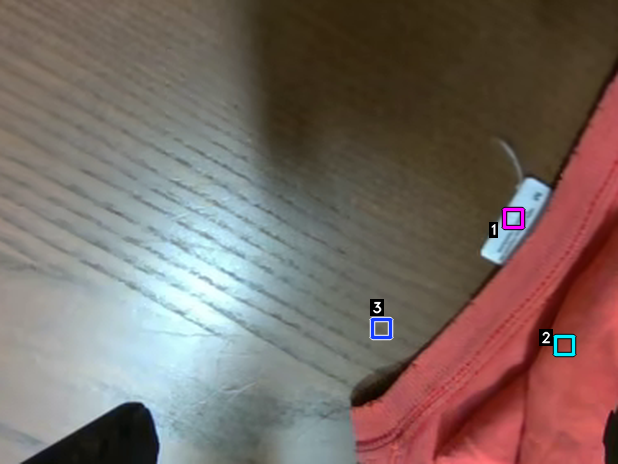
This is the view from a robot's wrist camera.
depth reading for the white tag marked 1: 18 cm
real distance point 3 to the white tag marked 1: 6 cm
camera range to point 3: 19 cm
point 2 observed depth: 17 cm
